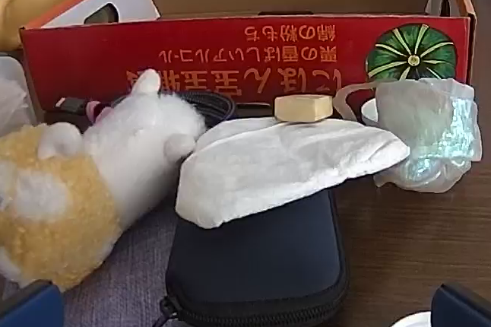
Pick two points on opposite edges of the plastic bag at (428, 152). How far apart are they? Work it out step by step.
Physical size ≈ 5.7 cm
Edges: (428, 78), (428, 192)
Apparent size = 192 - 78 = 114 px
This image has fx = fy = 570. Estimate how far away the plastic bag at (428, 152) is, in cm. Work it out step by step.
Depth = focal length · physical size / apparent size = 570 · 5.7 / 114 = 28.5 cm
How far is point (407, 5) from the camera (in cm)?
55.0
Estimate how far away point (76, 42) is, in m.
0.40
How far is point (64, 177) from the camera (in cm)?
19.1
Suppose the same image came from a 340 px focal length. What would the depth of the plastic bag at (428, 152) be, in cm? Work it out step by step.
Depth = focal length · physical size / apparent size = 340 · 5.7 / 114 = 17.0 cm
